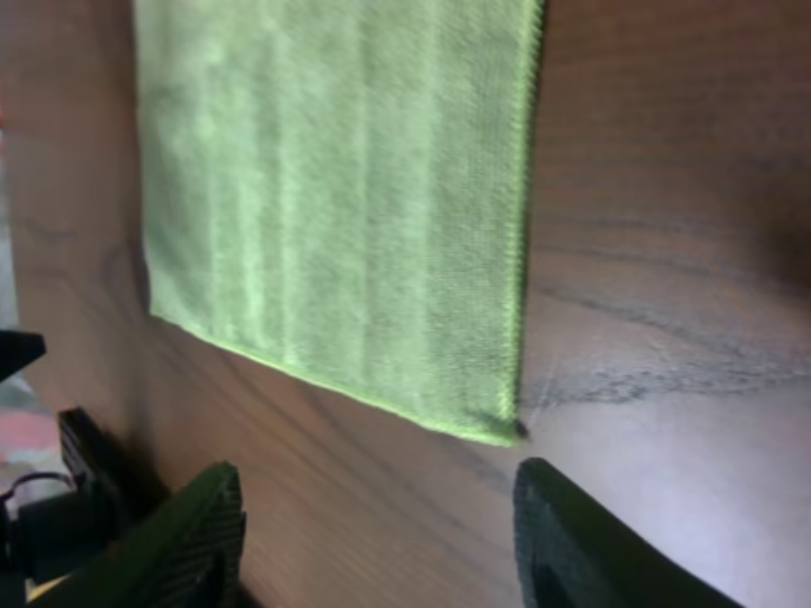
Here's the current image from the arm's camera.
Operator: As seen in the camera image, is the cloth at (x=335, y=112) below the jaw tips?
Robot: no
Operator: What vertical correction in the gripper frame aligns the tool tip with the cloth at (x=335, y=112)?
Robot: up by 4.9 cm
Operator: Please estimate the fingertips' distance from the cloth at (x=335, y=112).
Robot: 16.3 cm
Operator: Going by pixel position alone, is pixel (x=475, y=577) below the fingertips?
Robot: yes
